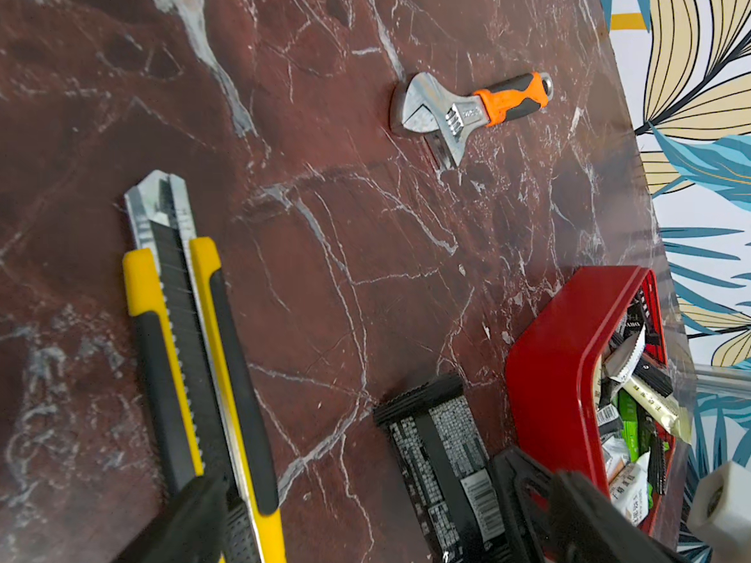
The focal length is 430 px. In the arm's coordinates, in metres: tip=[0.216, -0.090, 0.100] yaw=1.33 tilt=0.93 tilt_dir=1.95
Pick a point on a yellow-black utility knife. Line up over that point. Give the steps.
Yellow-black utility knife: pixel (209, 426)
Where the gripper would land: (216, 407)
Error right in the image ≈ -0.002 m
Error up in the image ≈ -0.006 m
Image right, in the arm's axes = (cos(yaw), sin(yaw)) = (cos(1.33), sin(1.33)) = (0.238, 0.971)
Image up, in the arm's axes = (-sin(yaw), cos(yaw)) = (-0.971, 0.238)
Move = error right * image right + error up * image up = -0.002 * (0.238, 0.971) + (-0.006) * (-0.971, 0.238) = (0.005, -0.003) m
New position = tip + move = (0.216, -0.090) + (0.005, -0.003) = (0.221, -0.093) m
Length of the move = sqrt(0.005^2 + (-0.003)^2) = 0.006 m
Already lined up (within 0.02 m)? 0.006 < 0.02, so yes
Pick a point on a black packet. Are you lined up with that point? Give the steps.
Black packet: pixel (427, 421)
Where the gripper would land: (216, 407)
Error right in the image ≈ 0.103 m
Error up in the image ≈ -0.028 m
Image right, in the arm's axes = (cos(yaw), sin(yaw)) = (cos(1.33), sin(1.33)) = (0.238, 0.971)
Image up, in the arm's axes = (-sin(yaw), cos(yaw)) = (-0.971, 0.238)
Move = error right * image right + error up * image up = 0.103 * (0.238, 0.971) + (-0.028) * (-0.971, 0.238) = (0.052, 0.093) m
New position = tip + move = (0.216, -0.090) + (0.052, 0.093) = (0.268, 0.003) m
Length of the move = sqrt(0.052^2 + 0.093^2) = 0.107 m
Lined up (within 0.02 m)? 0.107 >= 0.02, so no
